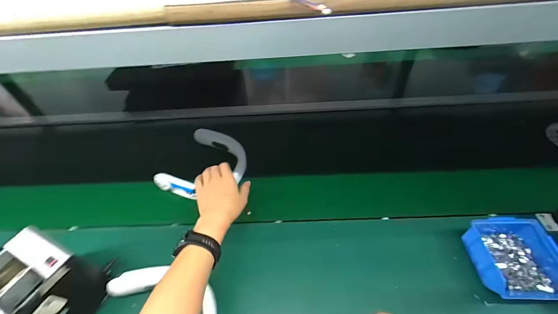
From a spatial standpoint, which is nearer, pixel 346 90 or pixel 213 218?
pixel 213 218

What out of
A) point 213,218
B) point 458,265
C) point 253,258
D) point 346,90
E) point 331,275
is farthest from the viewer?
point 346,90

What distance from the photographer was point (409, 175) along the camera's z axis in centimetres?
109.9

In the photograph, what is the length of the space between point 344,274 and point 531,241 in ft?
1.334

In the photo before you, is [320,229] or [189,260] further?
[320,229]

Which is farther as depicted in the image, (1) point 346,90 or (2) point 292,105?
(1) point 346,90

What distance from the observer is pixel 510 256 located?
537 mm

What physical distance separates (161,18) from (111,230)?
65.0 cm

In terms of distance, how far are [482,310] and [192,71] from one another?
99.2 cm

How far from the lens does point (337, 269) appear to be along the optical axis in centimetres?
70.0

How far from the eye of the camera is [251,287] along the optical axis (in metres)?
0.820

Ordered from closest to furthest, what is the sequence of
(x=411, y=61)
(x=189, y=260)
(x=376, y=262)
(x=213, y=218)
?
(x=189, y=260) < (x=213, y=218) < (x=376, y=262) < (x=411, y=61)

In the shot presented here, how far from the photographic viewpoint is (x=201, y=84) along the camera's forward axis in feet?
2.980

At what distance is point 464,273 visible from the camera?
514mm

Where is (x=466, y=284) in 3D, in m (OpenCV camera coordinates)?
(0.367, 0.248, 0.501)

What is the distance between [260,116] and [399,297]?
0.663 meters

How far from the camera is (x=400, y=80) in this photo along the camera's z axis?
1412mm

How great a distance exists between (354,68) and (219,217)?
48.76 inches

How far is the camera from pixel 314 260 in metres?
0.745

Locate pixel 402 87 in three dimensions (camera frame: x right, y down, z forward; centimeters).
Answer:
(69.1, -38.6, 143.4)

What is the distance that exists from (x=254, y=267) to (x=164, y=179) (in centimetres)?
40.6

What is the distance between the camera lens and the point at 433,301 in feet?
1.648

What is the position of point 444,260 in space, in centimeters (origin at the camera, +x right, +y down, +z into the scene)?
(33.5, 20.9, 51.7)
